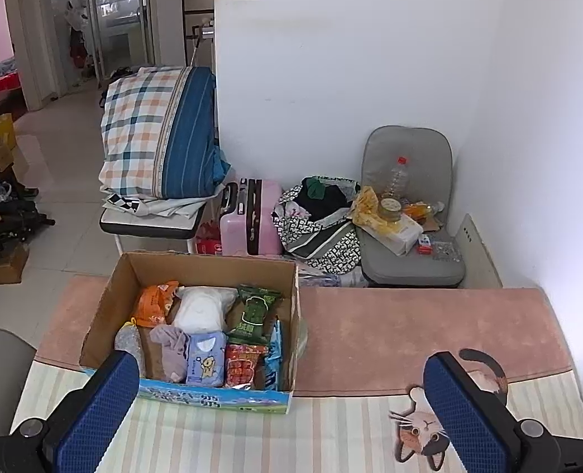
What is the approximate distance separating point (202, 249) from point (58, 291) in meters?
0.836

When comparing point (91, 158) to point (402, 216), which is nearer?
point (402, 216)

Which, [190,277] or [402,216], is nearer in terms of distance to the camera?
[190,277]

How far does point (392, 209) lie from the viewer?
1.183 metres

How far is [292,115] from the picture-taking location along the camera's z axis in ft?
4.008

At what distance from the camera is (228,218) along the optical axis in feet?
3.932

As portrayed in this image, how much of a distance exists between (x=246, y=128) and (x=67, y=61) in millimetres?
4320

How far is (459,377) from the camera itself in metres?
0.088

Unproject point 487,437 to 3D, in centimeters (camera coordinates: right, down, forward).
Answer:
(5.0, 4.9, 6.5)

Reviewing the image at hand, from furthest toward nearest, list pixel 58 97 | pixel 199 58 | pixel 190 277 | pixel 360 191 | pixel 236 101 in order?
pixel 58 97 > pixel 199 58 > pixel 360 191 > pixel 236 101 > pixel 190 277

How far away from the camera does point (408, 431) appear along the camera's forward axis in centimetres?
48.7

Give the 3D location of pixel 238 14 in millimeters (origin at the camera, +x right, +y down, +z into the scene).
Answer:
(-166, -737, 959)

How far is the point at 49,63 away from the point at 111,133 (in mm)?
3617

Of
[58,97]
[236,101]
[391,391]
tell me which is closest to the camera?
[391,391]

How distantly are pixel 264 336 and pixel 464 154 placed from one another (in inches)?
43.38

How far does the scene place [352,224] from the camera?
4.238ft

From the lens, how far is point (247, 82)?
3.723 ft

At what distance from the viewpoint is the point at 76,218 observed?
188.6 cm

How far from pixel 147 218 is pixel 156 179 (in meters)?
0.158

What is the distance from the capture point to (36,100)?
10.856ft

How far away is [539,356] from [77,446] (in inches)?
32.73

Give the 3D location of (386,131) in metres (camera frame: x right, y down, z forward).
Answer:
(0.357, -0.398, 1.224)

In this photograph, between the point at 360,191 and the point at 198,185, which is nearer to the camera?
the point at 198,185
